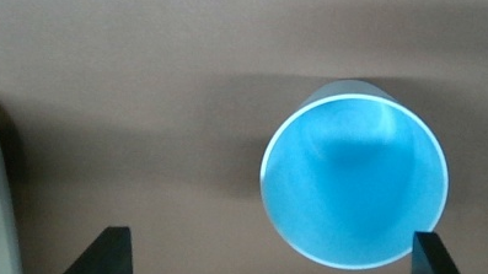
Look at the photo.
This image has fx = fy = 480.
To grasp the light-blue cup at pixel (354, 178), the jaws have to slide right.
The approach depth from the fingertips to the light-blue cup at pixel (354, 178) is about 10.5 cm.
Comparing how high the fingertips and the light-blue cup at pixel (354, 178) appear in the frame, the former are lower.
